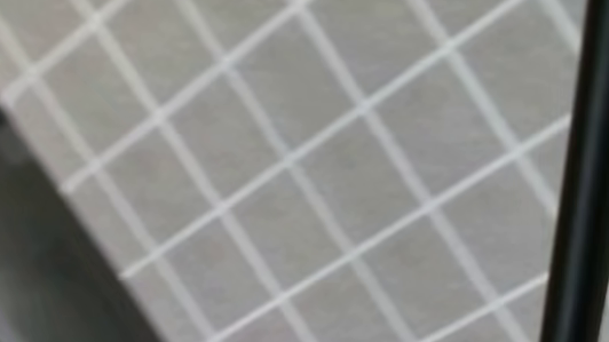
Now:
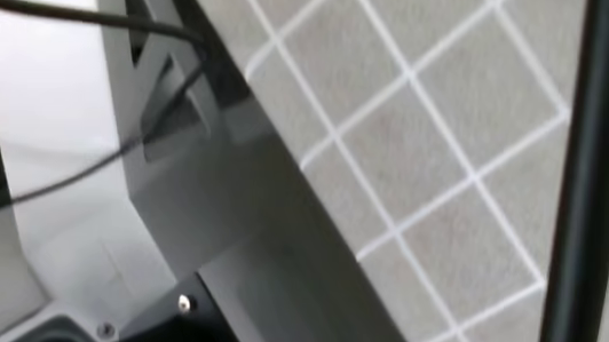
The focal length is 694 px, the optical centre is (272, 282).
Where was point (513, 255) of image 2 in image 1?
[254, 273]
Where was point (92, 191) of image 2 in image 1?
out of view
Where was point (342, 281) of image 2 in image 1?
[127, 296]
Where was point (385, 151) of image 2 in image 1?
[141, 181]
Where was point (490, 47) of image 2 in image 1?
[225, 94]
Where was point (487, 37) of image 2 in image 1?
[222, 85]
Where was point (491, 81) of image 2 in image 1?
[228, 124]
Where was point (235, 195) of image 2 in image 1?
[11, 213]
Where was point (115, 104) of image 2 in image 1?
out of view
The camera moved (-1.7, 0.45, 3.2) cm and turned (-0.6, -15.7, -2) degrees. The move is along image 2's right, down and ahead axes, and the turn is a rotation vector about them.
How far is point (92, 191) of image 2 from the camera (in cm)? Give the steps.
Match in image 1: out of view, so can't triangulate
Depth by eye ≈ 49.6 cm
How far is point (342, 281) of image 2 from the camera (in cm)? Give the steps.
Match in image 1: (127, 296)
Lens distortion: small
With the camera's turn undone = (127, 296) rotated by (0.6, 15.7, 2) degrees = (319, 287)
Shift in x = 319 - 342 = -23 px
Pixels from centre = 319 - 272 = 47 px
Depth = (focal length · move right - pixels from centre · move ahead) / shift = (694 · (-1.7) - 47 · 3.2) / (-23) = (-1179.8 - 150.4) / (-23) = -1330.2 / (-23) = 57.8 cm
